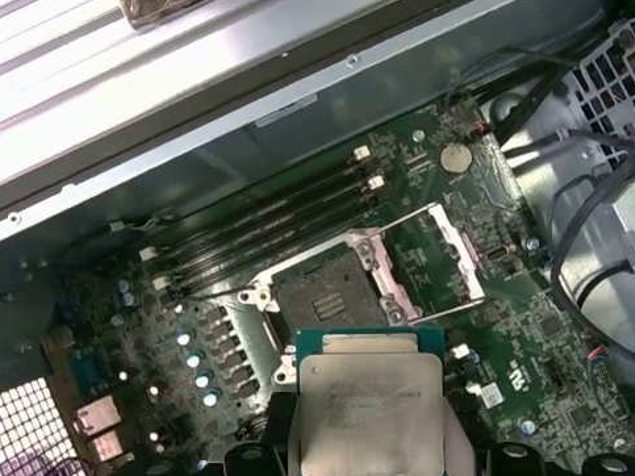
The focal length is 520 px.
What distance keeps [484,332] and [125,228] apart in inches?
9.02

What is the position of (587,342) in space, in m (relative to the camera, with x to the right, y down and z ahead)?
(0.170, 0.066, 0.323)

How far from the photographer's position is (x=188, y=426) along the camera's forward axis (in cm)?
33.9

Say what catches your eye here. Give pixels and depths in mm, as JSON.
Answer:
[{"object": "cpu cover", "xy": [429, 259], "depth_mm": 332}]

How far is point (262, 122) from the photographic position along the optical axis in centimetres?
23.5

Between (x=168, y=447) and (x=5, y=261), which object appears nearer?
(x=5, y=261)

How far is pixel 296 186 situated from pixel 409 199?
0.073m

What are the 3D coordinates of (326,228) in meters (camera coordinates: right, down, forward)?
(0.006, -0.007, 0.335)

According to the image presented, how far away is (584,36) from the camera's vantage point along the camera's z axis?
0.314 metres

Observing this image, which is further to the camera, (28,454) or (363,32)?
(28,454)

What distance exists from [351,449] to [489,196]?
0.722 feet

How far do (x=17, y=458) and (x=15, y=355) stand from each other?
0.049m

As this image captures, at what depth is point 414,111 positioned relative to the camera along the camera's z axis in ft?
1.099

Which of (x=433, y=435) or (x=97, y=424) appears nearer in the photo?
(x=433, y=435)

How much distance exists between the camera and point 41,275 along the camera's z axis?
0.976ft

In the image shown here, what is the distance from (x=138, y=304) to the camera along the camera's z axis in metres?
0.343

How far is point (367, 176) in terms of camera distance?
0.324m

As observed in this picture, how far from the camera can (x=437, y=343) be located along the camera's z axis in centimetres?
16.7
